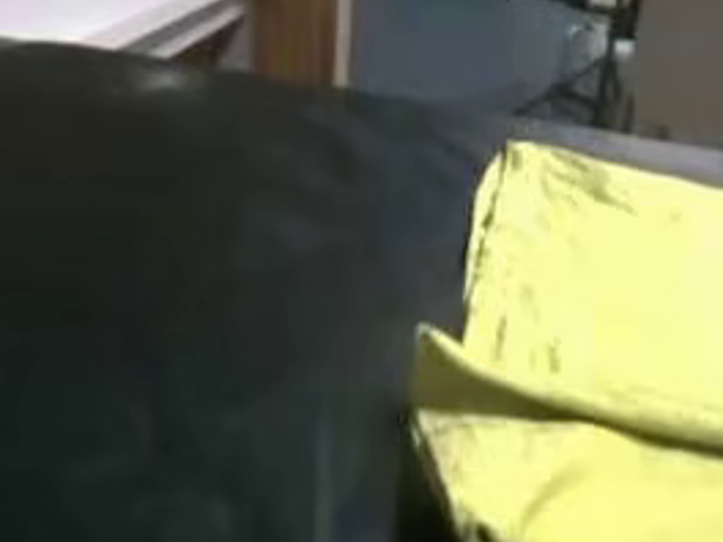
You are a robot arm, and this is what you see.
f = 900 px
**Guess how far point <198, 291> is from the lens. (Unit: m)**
0.351 meters.

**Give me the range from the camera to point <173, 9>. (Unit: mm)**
861 millimeters.

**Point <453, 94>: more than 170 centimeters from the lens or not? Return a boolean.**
True

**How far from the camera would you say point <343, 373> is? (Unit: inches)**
12.1 inches.

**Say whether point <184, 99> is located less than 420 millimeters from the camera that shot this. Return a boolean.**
False

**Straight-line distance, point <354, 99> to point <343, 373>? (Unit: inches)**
12.4 inches.

